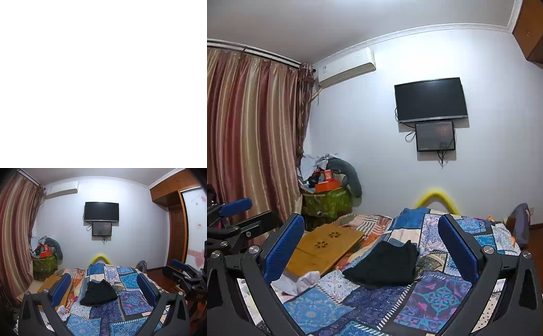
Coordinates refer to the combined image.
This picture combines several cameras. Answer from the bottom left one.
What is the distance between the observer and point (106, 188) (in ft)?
4.616

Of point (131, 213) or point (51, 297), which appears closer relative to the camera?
point (51, 297)

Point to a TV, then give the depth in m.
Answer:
(101, 211), 1.471 m

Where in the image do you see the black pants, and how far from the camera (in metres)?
(99,293), 0.518 metres

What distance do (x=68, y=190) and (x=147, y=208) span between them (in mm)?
1964

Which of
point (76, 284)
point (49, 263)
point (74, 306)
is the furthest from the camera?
point (49, 263)

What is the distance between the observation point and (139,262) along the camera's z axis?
181.8 cm

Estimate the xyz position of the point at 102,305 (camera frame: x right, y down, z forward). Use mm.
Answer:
(-10, 353, 429)

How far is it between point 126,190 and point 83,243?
1.661 m

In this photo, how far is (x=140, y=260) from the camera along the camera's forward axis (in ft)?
6.184

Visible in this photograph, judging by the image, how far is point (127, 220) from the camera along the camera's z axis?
5.364ft

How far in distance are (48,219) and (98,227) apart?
1218 mm

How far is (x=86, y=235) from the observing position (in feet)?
5.315

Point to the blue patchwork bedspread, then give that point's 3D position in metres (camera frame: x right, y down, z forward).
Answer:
(130, 302), at (0.173, 0.330, 0.413)

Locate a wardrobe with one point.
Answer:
(197, 239)

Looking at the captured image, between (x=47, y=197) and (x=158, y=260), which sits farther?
(x=158, y=260)

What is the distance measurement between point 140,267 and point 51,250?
1720 millimetres

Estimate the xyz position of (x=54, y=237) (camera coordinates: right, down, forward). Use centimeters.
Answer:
(-110.6, -31.1, 153.0)

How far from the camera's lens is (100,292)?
21.03 inches

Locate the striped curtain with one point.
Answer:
(14, 240)

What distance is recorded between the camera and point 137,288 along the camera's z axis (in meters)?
0.595

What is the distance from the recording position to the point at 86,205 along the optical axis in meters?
1.414
